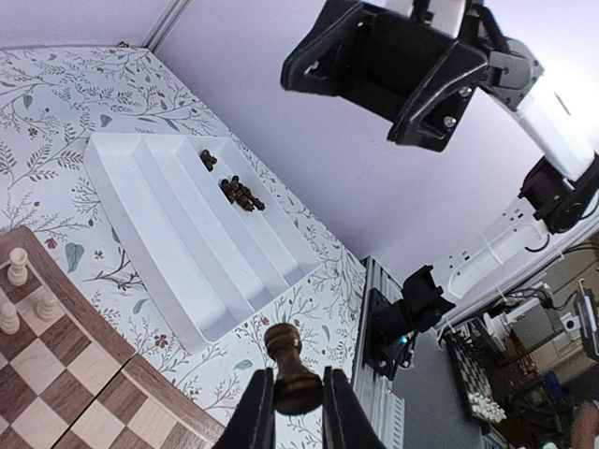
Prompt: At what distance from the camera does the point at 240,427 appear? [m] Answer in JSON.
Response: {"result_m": 0.061}

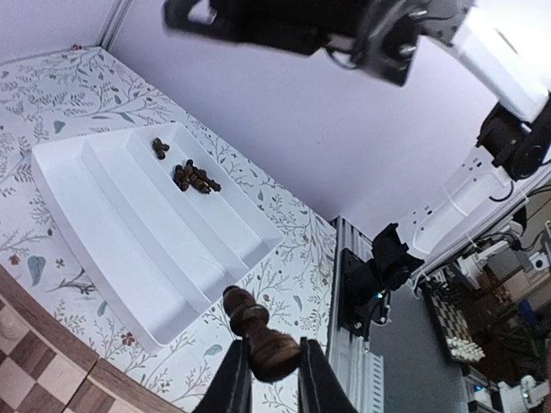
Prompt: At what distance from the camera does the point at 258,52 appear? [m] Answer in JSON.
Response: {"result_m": 0.546}

